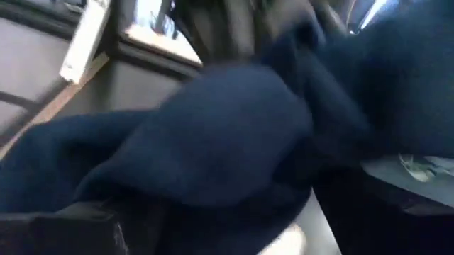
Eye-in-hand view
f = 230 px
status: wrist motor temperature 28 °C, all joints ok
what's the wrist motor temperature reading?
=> the wrist motor is at 28 °c.
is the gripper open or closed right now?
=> hard to tell, it's too blurry
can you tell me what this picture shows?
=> a blurry close-up of dark blue fabric bunched up in front of the camera, with dark gripper parts at the bottom edge and a bright, indistinct background.
what's the side-to-side gap from the fingers to the navy towel @ (x=213, y=142)
Answer in a sentence.
=> Measured sideways from the fingers, the position of the navy towel @ (x=213, y=142) is 1.4 centimeters to the left.
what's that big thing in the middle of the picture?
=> a bunched-up piece of dark fabric
